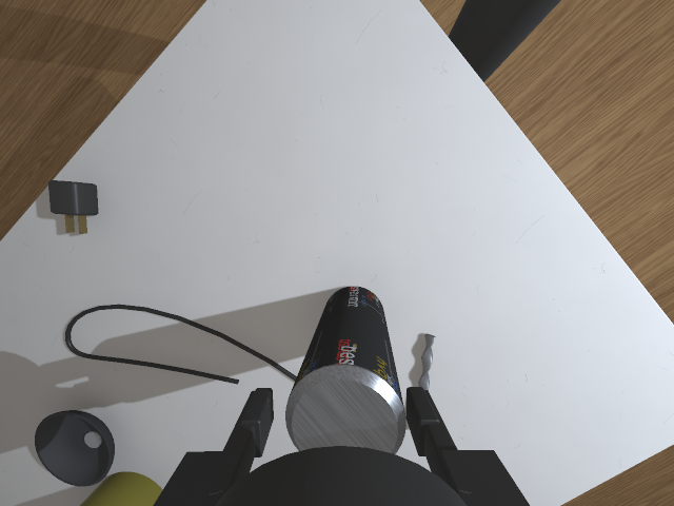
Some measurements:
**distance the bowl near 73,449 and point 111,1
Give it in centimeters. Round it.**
Roughly 119 cm.

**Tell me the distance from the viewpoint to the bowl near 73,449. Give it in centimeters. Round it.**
Roughly 30 cm.

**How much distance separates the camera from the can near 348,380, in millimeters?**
Roughly 113 mm.

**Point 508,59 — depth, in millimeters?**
Roughly 765 mm.

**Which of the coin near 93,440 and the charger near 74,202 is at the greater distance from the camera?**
The coin.

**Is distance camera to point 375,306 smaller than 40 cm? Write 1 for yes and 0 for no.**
1

